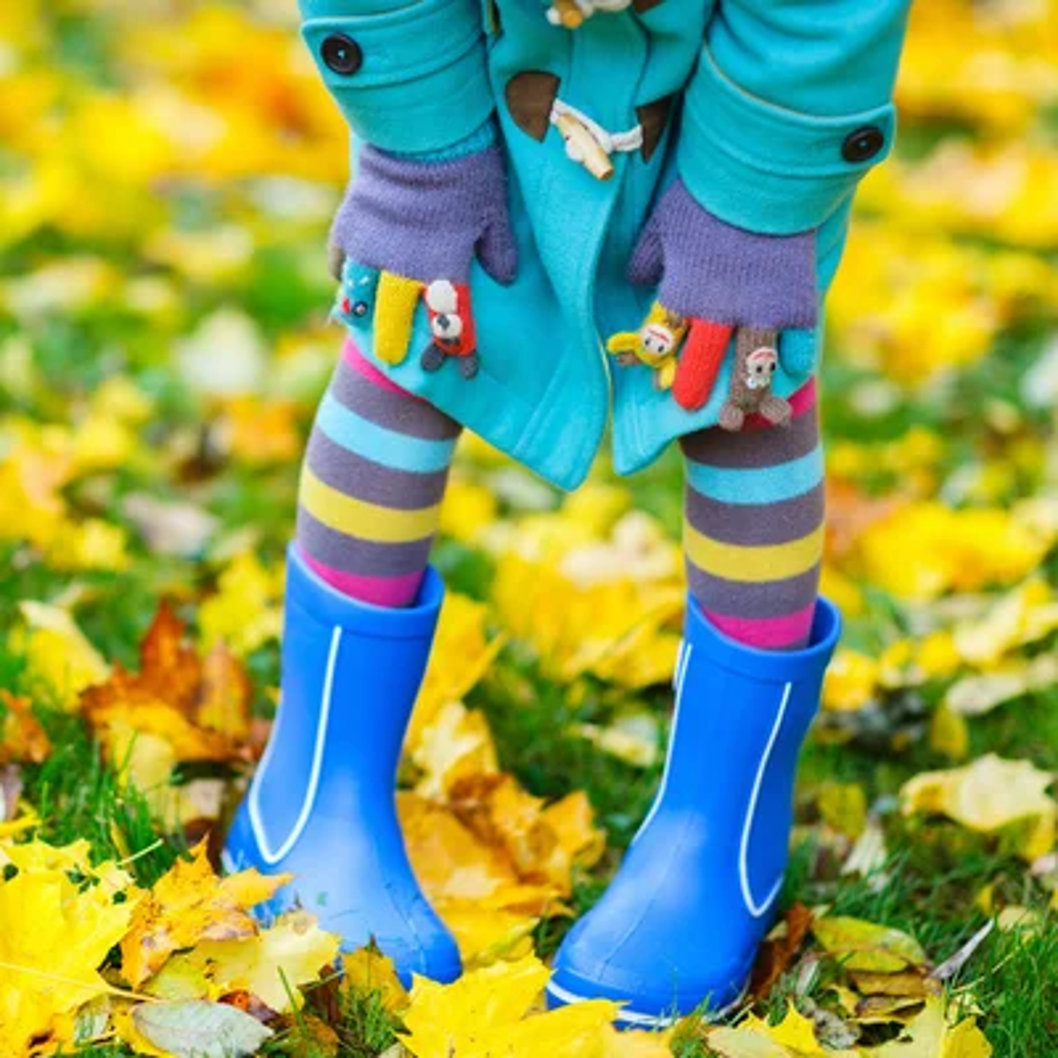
Operator: For real, which is bigger: the small animal toy figure near <450, 329> or the blue rubber boot near <345, 771>?
Robot: The blue rubber boot wins.
Operator: Let me know whether the colorful striped sock near <757, 527> exceeds 13 cm in width.
Robot: No.
Operator: How far does the camera sit from the knitted mitten near <726, 300>? A rough figure will do.
Robot: Somewhere near 113 cm.
